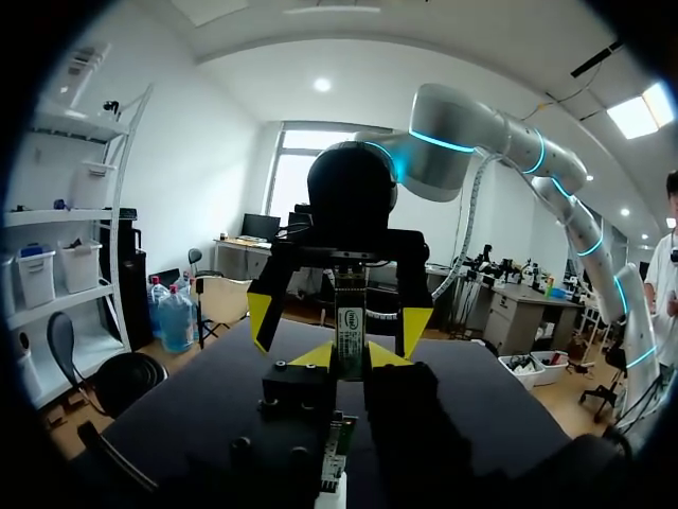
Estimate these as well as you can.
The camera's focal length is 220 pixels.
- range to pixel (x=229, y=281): 3.8 ft.
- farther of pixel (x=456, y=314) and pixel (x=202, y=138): Pixel (x=456, y=314).
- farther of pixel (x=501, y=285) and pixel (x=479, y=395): Pixel (x=501, y=285).
